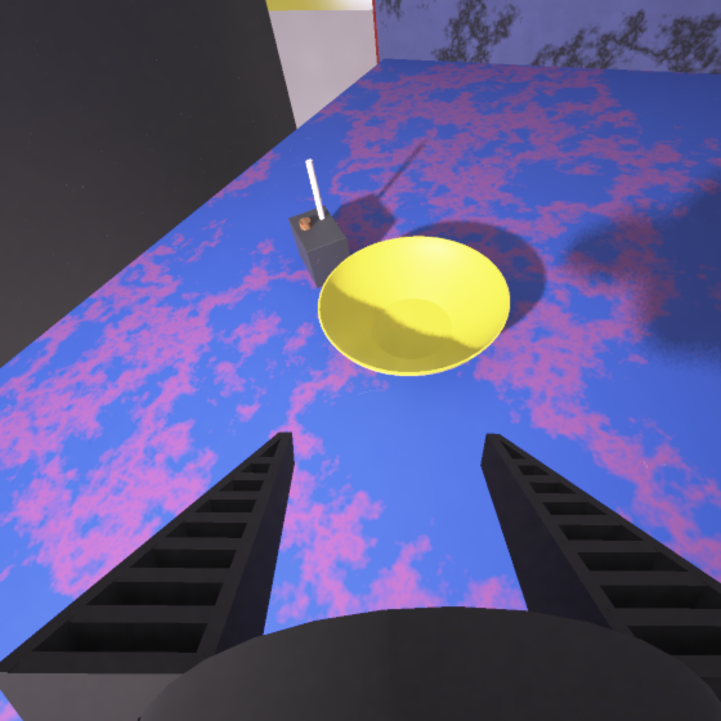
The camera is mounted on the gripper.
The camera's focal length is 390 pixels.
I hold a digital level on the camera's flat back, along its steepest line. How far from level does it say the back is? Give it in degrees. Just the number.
37
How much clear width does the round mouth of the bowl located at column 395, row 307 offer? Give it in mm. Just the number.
151
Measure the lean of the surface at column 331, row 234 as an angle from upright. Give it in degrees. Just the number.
89
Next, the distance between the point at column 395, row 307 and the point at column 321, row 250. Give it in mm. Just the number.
88
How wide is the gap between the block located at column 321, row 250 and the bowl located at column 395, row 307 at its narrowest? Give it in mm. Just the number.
19
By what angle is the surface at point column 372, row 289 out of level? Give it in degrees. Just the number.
38
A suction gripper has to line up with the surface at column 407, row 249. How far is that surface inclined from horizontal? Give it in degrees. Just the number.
55
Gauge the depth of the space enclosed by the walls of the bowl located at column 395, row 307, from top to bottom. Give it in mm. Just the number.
39
